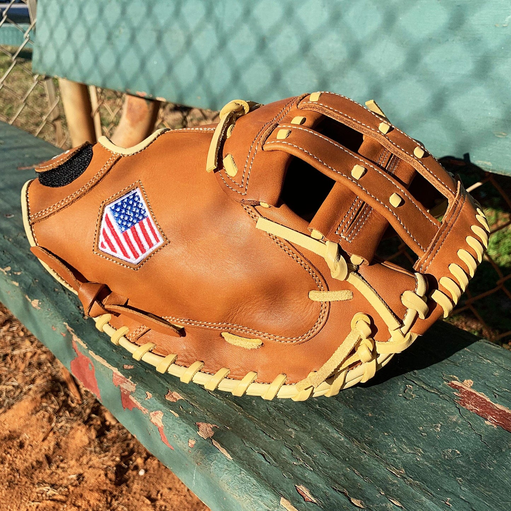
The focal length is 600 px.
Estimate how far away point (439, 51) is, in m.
0.534
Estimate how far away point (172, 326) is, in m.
0.433
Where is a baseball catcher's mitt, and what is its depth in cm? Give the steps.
Pixel: (258, 242)
Edge pixels: (29, 238), (483, 249)
Size in pixels = sqrt((483 - 29)^2 + (249 - 238)^2) = 454 px
True size ≈ 31.0 cm
Depth = focal length * true size / size in pixels = 600 * 31.0 / 454 = 41.0 cm
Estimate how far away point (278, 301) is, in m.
0.401
